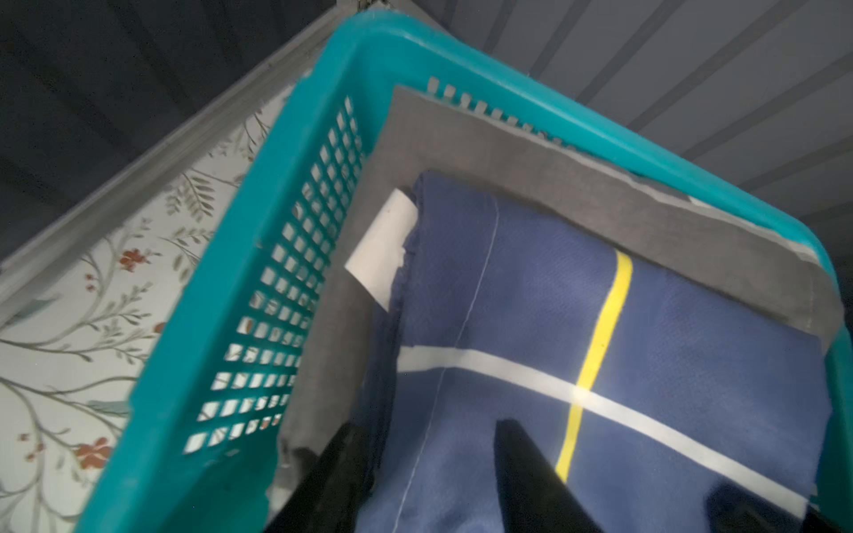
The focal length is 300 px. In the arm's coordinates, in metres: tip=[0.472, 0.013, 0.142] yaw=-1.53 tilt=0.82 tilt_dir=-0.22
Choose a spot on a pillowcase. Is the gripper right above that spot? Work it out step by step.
Pillowcase: at (531, 300)
Where the gripper would land: (415, 425)
Gap right in the picture ≈ 0.047 m
Gap up in the picture ≈ 0.044 m
Picture right, in the arm's axes = (cos(yaw), sin(yaw)) = (cos(-1.53), sin(-1.53)) = (0.041, -0.999)
Picture up, in the arm's axes = (-sin(yaw), cos(yaw)) = (0.999, 0.041)
Move = gap right × picture right + gap up × picture up = 0.047 × (0.041, -0.999) + 0.044 × (0.999, 0.041) = (0.046, -0.045) m
New position = tip + move = (0.472, 0.013) + (0.046, -0.045) = (0.518, -0.032) m
Length of the move = √(0.046² + (-0.045)²) = 0.064 m
Lined up (within 0.02 m)? 0.064 ≥ 0.02, so no
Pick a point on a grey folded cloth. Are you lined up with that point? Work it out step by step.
Grey folded cloth: at (508, 152)
Where the gripper would land: (415, 425)
Gap right in the picture ≈ 0.046 m
Gap up in the picture ≈ 0.116 m
Picture right, in the arm's axes = (cos(yaw), sin(yaw)) = (cos(-1.53), sin(-1.53)) = (0.041, -0.999)
Picture up, in the arm's axes = (-sin(yaw), cos(yaw)) = (0.999, 0.041)
Move = gap right × picture right + gap up × picture up = 0.046 × (0.041, -0.999) + 0.116 × (0.999, 0.041) = (0.118, -0.041) m
New position = tip + move = (0.472, 0.013) + (0.118, -0.041) = (0.590, -0.028) m
Length of the move = √(0.118² + (-0.041)²) = 0.125 m
Lined up (within 0.02 m)? 0.125 ≥ 0.02, so no
